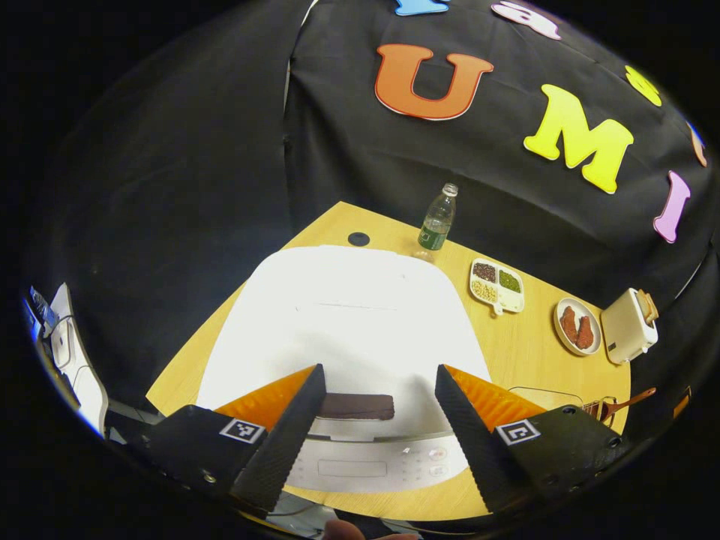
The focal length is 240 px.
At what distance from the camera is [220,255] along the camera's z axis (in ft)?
2.325

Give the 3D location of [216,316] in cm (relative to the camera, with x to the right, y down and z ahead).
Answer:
(-26.0, 9.0, 36.6)

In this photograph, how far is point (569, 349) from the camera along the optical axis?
34.2cm

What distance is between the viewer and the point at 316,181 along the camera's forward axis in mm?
711

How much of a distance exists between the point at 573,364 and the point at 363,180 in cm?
77.2

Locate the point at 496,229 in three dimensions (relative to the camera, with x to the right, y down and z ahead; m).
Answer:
(0.393, -0.136, 0.608)

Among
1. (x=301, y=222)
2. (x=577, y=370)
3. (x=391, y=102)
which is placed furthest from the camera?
(x=301, y=222)

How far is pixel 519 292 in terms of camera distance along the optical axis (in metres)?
0.452

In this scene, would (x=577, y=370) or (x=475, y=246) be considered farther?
(x=475, y=246)

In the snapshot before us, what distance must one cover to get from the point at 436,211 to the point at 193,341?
51.3cm

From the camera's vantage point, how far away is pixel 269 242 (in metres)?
0.854

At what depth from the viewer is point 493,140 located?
45.1 centimetres

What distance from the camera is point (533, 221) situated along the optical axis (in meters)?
0.541

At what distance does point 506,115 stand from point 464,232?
41.6cm

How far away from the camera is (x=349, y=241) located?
53.4 centimetres

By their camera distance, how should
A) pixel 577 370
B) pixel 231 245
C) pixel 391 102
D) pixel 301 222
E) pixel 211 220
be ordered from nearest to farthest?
pixel 577 370 → pixel 391 102 → pixel 211 220 → pixel 231 245 → pixel 301 222

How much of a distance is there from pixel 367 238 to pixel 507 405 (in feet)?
1.625

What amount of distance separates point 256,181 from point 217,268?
349mm

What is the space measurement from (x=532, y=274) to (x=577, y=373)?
1.436 ft

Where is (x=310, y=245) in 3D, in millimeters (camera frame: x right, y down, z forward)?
(-108, -60, 511)

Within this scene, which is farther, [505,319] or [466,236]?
[466,236]

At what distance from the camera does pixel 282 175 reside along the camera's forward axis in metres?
0.715

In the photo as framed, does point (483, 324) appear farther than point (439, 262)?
No
